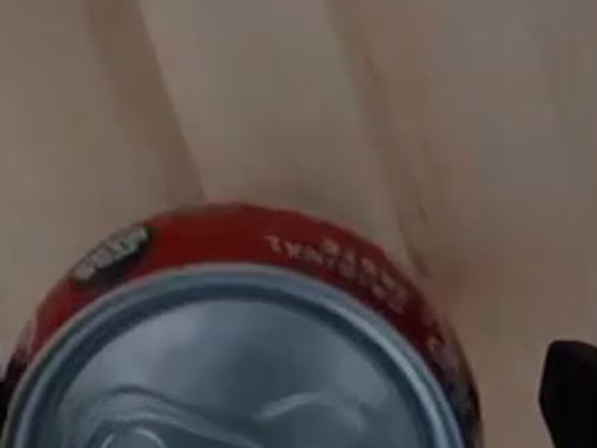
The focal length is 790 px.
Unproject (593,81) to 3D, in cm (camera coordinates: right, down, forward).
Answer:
(7.3, -3.6, 20.9)

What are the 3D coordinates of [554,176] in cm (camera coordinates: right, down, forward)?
(6.4, -1.2, 21.0)

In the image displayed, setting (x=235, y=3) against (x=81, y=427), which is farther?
(x=235, y=3)

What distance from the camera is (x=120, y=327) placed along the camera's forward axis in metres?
0.088

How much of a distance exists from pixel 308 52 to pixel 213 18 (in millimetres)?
26

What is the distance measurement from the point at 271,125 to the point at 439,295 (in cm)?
6.2

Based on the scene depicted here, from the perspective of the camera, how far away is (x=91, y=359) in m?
0.088

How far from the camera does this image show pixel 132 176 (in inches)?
8.18

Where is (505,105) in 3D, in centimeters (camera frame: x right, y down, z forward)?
(5.2, -3.0, 20.9)

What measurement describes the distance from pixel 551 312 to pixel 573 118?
0.050 metres

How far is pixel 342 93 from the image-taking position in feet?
0.681

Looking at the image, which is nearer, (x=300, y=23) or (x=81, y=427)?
(x=81, y=427)

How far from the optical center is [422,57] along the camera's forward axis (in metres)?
0.207

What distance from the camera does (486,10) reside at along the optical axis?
0.207 m

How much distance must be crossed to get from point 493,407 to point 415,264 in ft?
0.142

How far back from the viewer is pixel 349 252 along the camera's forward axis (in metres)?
0.101

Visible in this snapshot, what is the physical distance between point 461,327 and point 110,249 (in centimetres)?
13.3

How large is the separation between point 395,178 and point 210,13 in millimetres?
65

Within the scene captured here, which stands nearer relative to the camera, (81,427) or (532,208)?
(81,427)

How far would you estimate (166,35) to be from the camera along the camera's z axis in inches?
8.10

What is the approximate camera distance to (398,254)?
0.690 feet
